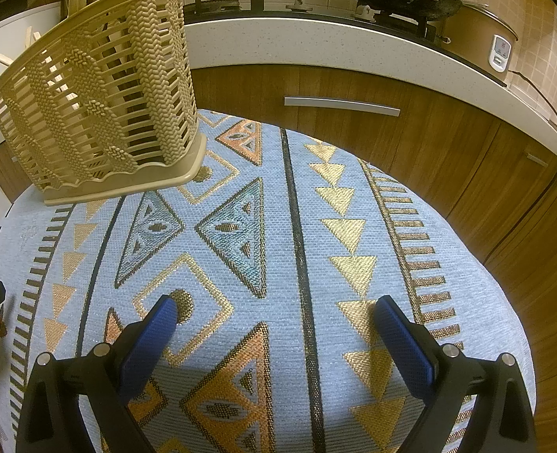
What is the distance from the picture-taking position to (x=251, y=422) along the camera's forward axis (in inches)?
3.90

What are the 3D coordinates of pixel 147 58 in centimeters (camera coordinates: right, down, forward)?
(-8.7, -11.1, 11.6)

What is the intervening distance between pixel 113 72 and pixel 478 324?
0.318m

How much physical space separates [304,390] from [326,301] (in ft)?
0.187

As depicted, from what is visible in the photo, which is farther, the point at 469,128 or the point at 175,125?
the point at 469,128

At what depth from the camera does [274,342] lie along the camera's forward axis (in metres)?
0.130

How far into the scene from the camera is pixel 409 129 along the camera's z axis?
331 mm

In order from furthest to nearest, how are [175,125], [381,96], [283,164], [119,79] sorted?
[381,96] → [283,164] → [175,125] → [119,79]

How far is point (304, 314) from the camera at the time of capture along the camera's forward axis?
14.1cm

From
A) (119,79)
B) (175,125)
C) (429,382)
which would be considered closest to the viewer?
(429,382)

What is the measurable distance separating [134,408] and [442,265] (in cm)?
23.9

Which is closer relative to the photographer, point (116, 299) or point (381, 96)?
point (116, 299)

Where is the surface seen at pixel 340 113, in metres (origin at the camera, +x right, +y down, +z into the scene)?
(0.088, -0.164, 0.320)

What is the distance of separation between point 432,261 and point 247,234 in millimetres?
146

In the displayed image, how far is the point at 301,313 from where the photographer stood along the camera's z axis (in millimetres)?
141

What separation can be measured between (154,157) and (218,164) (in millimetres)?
63

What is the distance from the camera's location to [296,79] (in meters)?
0.279

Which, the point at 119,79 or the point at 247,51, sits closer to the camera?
the point at 119,79

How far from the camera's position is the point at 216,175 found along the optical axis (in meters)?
0.214

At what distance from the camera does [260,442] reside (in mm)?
91

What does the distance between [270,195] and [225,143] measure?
90 mm

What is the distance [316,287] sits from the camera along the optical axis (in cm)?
15.2

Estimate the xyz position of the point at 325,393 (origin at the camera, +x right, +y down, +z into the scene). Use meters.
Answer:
(0.025, 0.092, 0.111)
